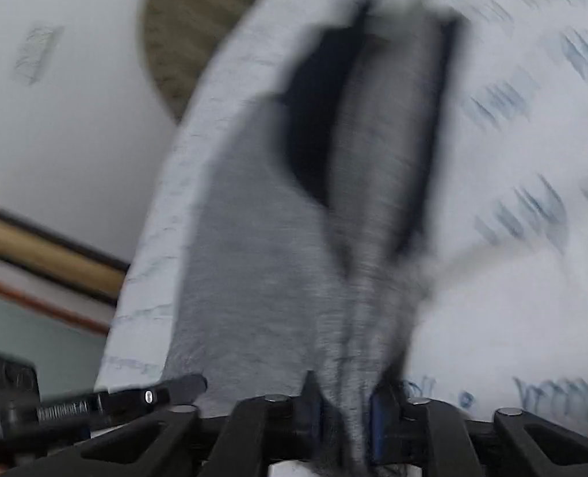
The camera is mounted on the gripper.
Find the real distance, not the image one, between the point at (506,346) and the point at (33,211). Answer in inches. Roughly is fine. 53 inches.
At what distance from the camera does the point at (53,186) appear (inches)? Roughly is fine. 44 inches.
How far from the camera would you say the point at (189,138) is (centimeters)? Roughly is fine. 81 centimeters.
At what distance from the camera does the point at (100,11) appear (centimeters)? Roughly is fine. 98 centimeters.
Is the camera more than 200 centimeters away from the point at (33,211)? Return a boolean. False
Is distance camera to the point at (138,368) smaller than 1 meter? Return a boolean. True
